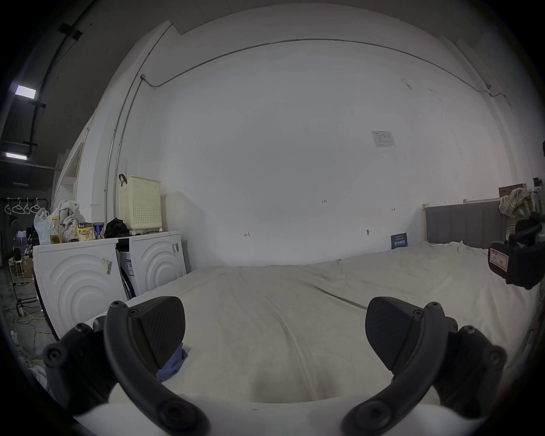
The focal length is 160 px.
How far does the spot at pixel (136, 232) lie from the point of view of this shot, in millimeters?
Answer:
1012
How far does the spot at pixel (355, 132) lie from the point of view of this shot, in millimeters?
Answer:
1171
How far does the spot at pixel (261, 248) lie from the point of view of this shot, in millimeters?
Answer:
1284
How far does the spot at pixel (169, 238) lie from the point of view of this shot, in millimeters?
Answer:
1129
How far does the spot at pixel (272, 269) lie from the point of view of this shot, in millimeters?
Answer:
1080
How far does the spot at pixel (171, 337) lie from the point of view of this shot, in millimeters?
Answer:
58
